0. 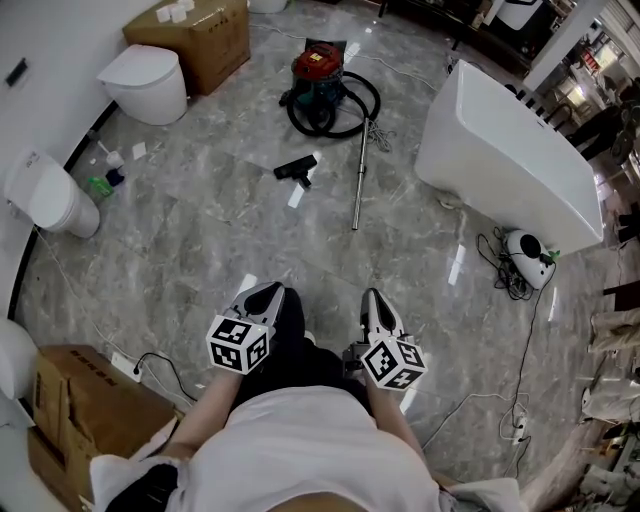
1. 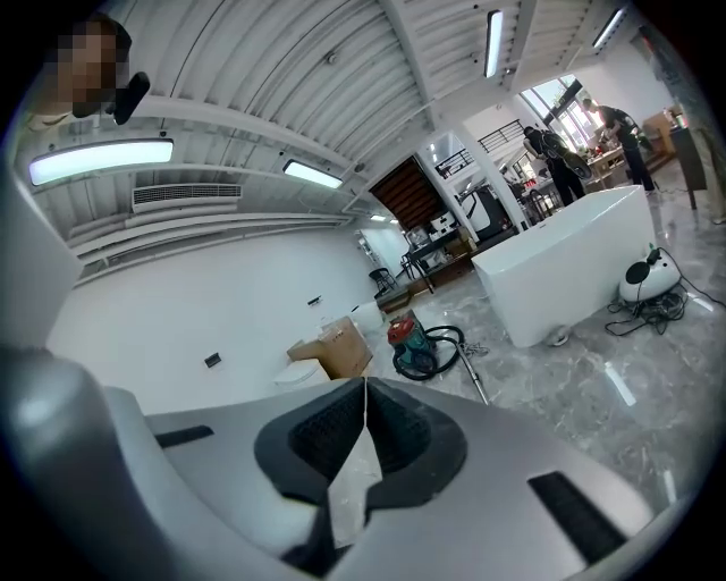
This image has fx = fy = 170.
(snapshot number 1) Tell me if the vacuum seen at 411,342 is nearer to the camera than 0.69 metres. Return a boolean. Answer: False
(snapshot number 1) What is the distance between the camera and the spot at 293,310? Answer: About 2.55 metres.
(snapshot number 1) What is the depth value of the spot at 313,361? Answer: About 1.68 metres.
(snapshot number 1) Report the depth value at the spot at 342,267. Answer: About 3.98 metres.
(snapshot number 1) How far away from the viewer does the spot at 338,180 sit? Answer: About 2.52 metres.
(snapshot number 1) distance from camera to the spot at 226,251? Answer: About 2.04 metres.
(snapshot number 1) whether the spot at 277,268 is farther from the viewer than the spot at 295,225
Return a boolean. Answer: False
